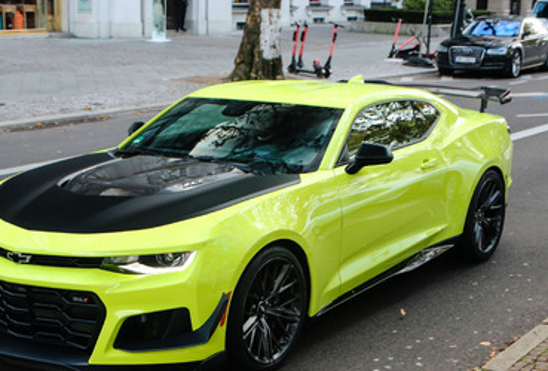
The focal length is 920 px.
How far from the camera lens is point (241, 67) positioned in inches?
808

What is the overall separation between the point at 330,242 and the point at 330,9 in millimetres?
37813

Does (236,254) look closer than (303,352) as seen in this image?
Yes

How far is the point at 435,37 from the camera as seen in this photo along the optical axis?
36.9 m

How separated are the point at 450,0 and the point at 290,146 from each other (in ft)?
122

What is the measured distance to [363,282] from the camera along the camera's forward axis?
19.2ft

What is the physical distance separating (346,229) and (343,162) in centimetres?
43

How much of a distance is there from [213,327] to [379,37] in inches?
1300

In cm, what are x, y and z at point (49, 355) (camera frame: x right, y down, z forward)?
(-111, 84, 445)

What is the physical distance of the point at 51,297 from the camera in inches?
175

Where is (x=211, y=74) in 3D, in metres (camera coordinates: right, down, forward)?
(-1.48, -2.61, 21.72)

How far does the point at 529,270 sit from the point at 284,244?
307cm

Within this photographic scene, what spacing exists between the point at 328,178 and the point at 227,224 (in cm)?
101

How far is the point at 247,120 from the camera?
6097 mm

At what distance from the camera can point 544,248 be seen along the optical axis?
26.4 feet

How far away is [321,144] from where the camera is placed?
575cm

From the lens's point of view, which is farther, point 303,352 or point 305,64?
point 305,64

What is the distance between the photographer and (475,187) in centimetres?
723

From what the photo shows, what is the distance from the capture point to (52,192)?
16.9 ft

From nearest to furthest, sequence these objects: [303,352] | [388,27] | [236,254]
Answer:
[236,254], [303,352], [388,27]

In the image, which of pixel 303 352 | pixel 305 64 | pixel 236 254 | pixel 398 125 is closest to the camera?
pixel 236 254

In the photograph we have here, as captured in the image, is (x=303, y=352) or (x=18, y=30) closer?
(x=303, y=352)

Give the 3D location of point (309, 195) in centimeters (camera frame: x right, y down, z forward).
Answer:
(20, 6, 530)
